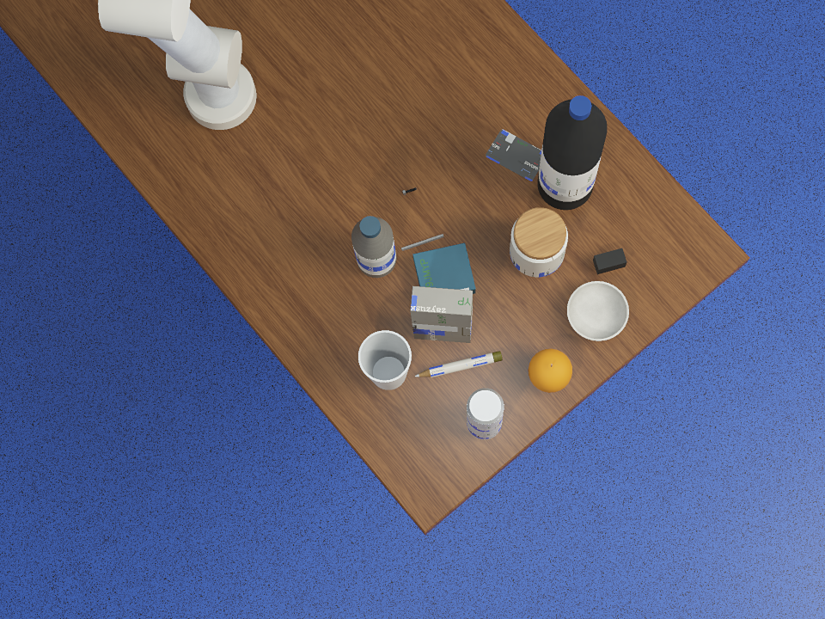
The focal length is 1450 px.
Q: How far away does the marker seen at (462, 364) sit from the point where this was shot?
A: 2.20 m.
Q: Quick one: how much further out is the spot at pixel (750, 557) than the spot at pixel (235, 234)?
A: 0.59 m.
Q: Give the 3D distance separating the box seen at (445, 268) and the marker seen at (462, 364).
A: 0.15 m.
